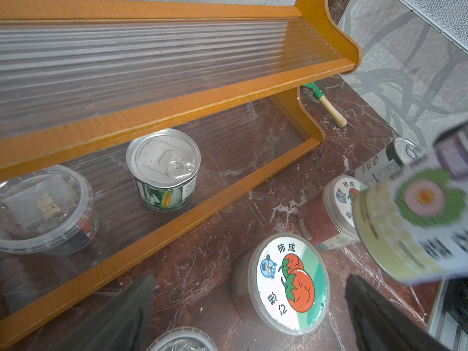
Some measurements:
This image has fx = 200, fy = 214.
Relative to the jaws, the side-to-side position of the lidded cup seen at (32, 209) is 17.2cm to the left.
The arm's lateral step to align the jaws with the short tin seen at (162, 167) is 9.1cm to the left.
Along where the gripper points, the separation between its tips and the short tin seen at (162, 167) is 13.0cm.
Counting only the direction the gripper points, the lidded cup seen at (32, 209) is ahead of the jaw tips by 6.6cm.
